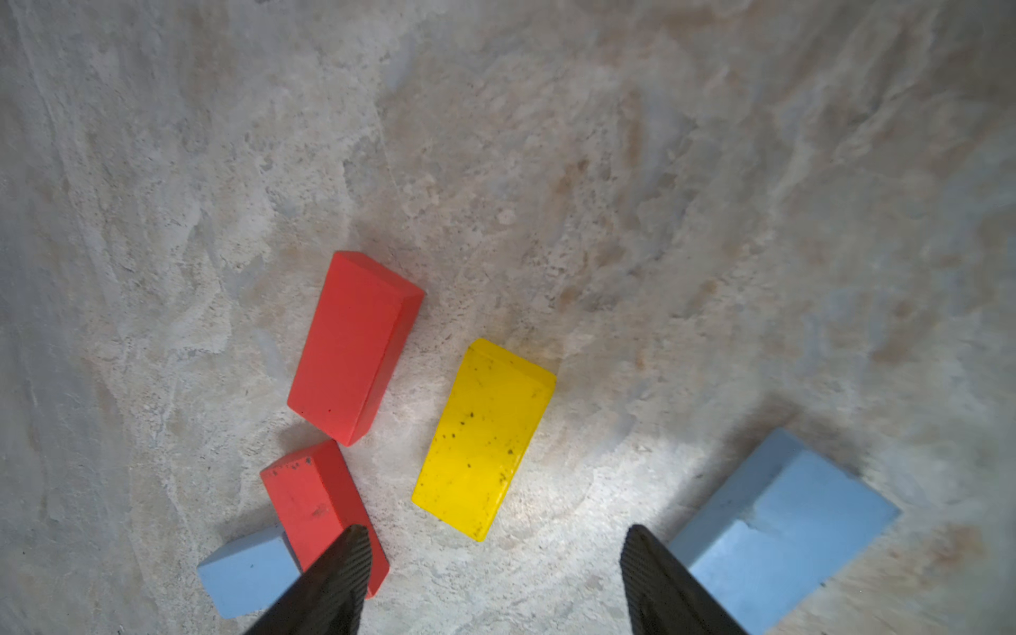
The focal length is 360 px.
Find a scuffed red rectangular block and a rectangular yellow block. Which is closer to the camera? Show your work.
Scuffed red rectangular block: at (308, 481), depth ≈ 14.4 cm
Rectangular yellow block: at (502, 389), depth ≈ 11.5 cm
Comparison: 11.5 < 14.4
Closer: rectangular yellow block
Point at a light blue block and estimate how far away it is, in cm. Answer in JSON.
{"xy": [791, 517], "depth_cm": 10.1}
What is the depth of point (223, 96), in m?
0.13
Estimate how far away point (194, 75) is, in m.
0.14
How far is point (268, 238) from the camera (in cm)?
14.3
